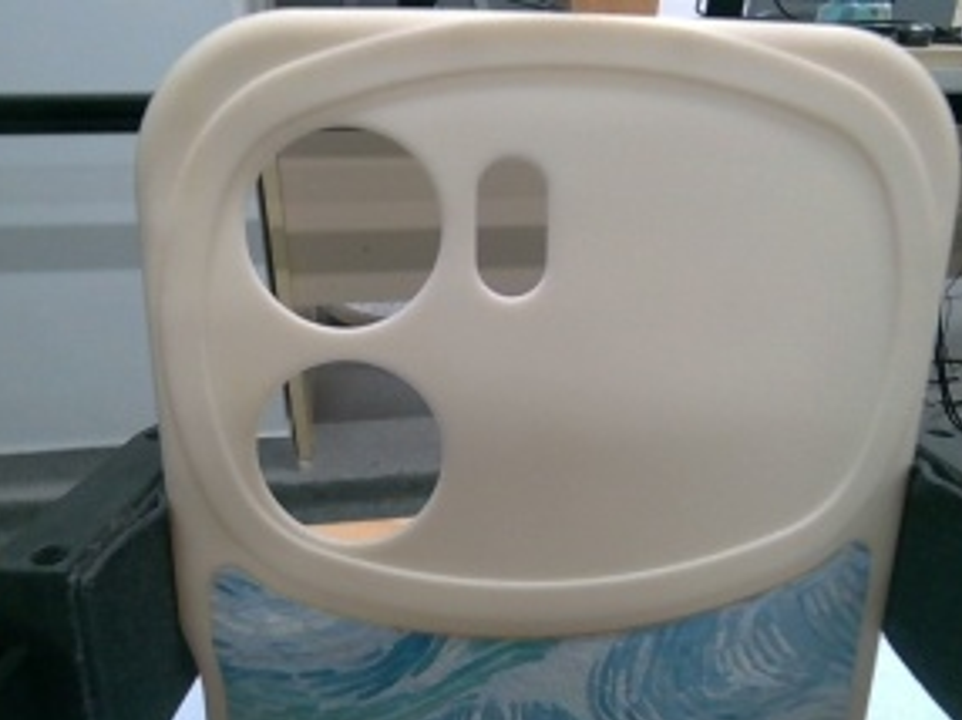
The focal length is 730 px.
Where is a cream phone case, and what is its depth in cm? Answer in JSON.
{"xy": [539, 422], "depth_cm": 7.1}
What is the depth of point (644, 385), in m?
0.070
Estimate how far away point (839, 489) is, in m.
0.075
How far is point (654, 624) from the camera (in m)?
0.074
